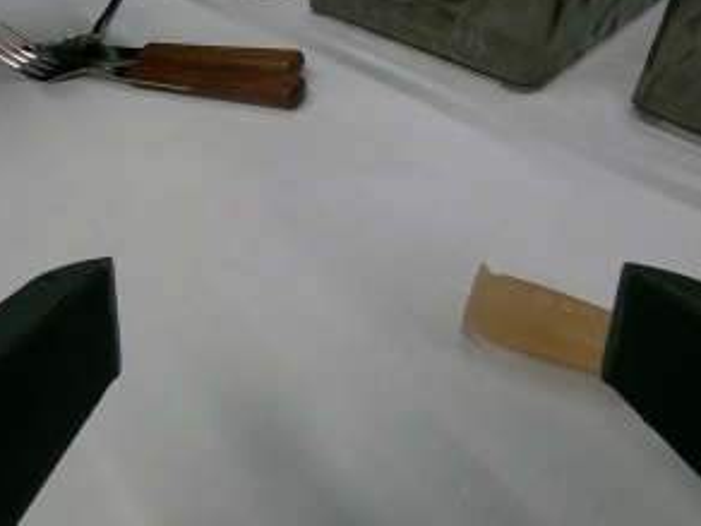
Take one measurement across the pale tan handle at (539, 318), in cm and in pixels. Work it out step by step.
Actual span: about 1.9 cm
Endpoints: (528, 355), (549, 288)
Apparent span = sqrt((549 - 528)^2 + (355 - 288)^2) = 70 px
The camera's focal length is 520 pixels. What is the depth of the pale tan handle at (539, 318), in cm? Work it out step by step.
Distance from the camera = focal length * actual span / apparent span = 520 * 1.9 / 70 = 14.1 cm
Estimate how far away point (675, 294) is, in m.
0.07
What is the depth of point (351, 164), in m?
0.21
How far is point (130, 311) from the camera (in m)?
0.17
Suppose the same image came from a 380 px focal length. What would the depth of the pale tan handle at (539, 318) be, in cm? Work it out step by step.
Distance from the camera = focal length * actual span / apparent span = 380 * 1.9 / 70 = 10.3 cm
